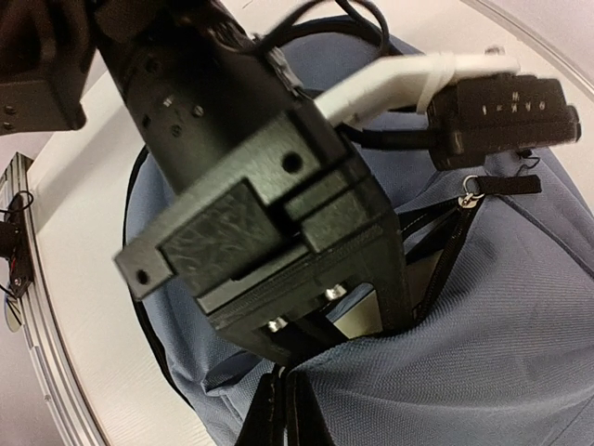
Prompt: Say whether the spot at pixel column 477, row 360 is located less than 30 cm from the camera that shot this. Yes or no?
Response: Yes.

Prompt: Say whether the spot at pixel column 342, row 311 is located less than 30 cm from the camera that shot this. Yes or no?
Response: Yes.

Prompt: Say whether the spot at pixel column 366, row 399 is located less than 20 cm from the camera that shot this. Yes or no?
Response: Yes.

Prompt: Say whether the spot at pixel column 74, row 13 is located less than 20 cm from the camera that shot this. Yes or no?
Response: Yes.

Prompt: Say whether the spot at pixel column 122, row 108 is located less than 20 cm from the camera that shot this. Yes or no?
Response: No.

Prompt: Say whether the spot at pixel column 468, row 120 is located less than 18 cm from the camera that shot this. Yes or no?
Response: Yes.

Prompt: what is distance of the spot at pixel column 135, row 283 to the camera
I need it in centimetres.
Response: About 8.1 cm.

